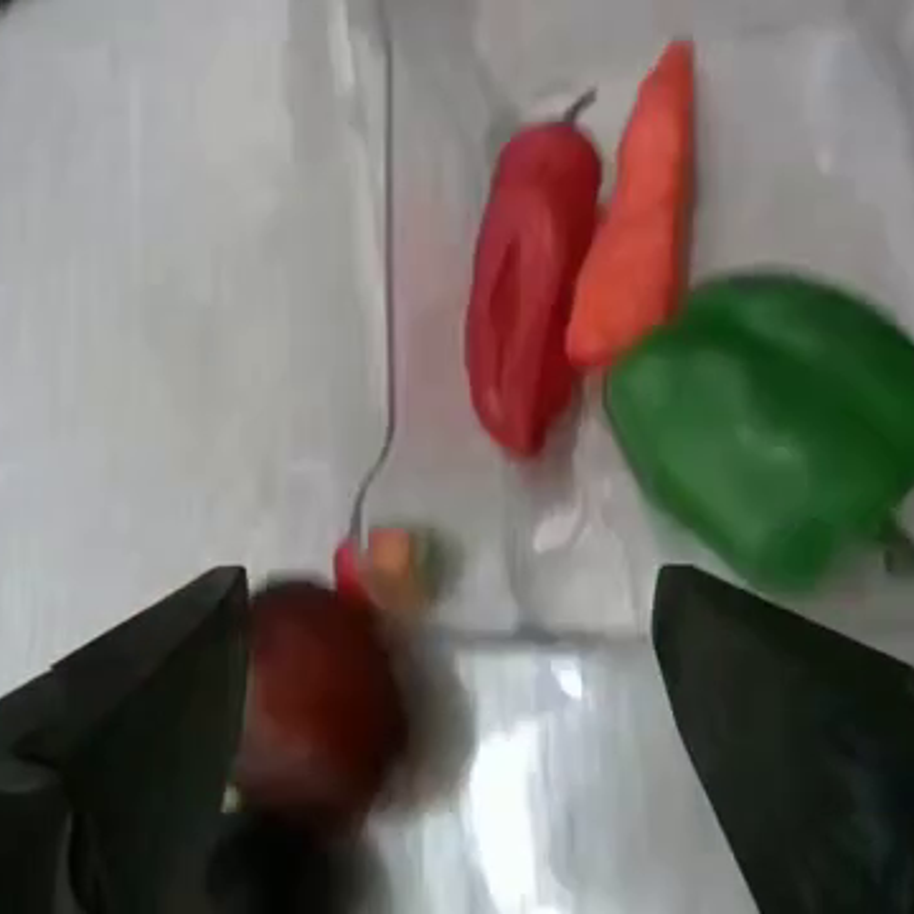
In the camera image, the green pepper near x=788, y=458 is absent from which side of the carrot: left or right? -> Left
On a slide of this picture viewed from its reverse side, which way from the carrot is the green pepper near x=788, y=458, right or left? -> Left
